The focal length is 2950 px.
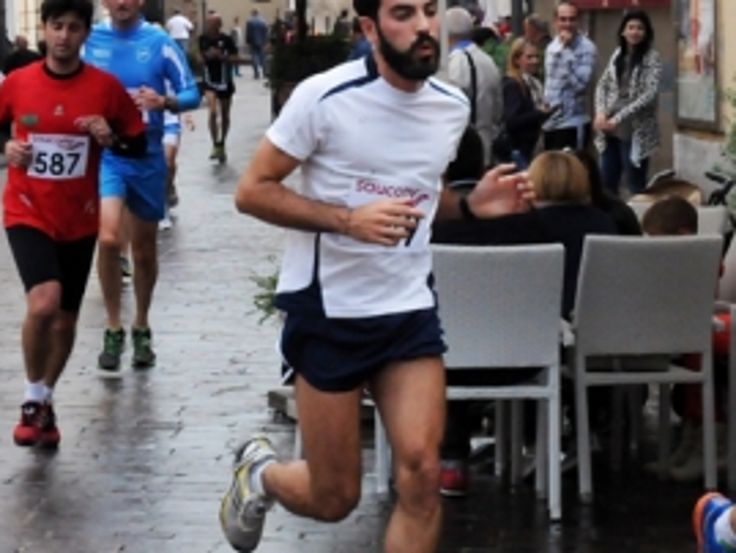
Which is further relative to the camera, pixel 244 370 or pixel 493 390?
pixel 244 370

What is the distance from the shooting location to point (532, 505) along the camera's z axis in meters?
10.00

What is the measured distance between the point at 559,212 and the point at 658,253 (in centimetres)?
43

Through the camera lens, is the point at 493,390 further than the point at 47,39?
No

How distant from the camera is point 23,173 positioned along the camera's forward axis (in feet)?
38.4

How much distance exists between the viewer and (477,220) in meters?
10.2

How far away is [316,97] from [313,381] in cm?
70

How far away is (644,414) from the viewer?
1121cm

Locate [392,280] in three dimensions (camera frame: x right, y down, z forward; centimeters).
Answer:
(6, 1, 720)

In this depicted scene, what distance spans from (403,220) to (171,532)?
2.84 meters

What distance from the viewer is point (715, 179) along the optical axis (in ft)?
49.4

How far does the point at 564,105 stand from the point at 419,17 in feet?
52.9

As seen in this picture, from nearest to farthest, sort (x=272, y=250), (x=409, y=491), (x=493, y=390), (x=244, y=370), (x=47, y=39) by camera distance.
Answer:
1. (x=409, y=491)
2. (x=493, y=390)
3. (x=47, y=39)
4. (x=244, y=370)
5. (x=272, y=250)

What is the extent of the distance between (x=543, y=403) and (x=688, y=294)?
0.66 metres

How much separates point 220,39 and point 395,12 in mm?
33489

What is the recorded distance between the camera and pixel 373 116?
7207 millimetres

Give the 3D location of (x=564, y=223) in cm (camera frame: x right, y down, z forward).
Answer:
(68, -18, 1014)

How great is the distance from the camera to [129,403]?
1284 centimetres

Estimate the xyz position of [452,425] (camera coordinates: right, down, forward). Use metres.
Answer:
(0.30, 0.53, 10.53)

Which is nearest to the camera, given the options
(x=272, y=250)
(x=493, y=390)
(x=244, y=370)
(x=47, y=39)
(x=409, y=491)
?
(x=409, y=491)

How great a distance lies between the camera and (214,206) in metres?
27.8

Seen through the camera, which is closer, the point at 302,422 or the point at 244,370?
the point at 302,422

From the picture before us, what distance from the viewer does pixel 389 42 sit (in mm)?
7143
